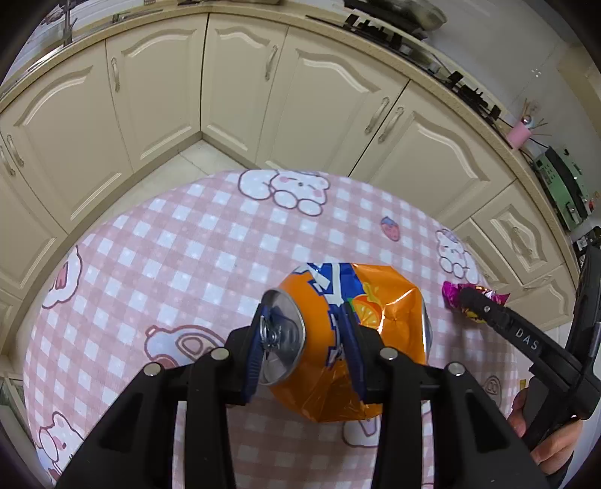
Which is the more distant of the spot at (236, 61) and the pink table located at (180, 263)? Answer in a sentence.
Between the spot at (236, 61) and the pink table located at (180, 263), the more distant from the lens is the spot at (236, 61).
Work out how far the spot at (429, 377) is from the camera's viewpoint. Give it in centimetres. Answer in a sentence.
By my estimate, the spot at (429, 377) is 6.5 centimeters from the camera.
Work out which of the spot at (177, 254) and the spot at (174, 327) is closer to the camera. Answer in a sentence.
The spot at (177, 254) and the spot at (174, 327) differ in depth, and the closer of them is the spot at (174, 327).
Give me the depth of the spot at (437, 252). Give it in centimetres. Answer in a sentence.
The spot at (437, 252) has a depth from the camera of 21.4 centimeters.
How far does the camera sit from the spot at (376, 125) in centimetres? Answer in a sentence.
Seen from the camera, the spot at (376, 125) lies at a depth of 59.2 centimeters.
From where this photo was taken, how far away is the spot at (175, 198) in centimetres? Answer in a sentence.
The image puts the spot at (175, 198) at a depth of 16.0 centimeters.
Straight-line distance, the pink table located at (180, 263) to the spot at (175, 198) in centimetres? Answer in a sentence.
Measured point to point, the pink table located at (180, 263) and the spot at (175, 198) are 5.6 centimeters apart.
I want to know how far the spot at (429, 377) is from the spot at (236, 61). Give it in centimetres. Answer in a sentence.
distance from the spot at (429, 377) to the spot at (236, 61) is roughly 99.5 centimeters
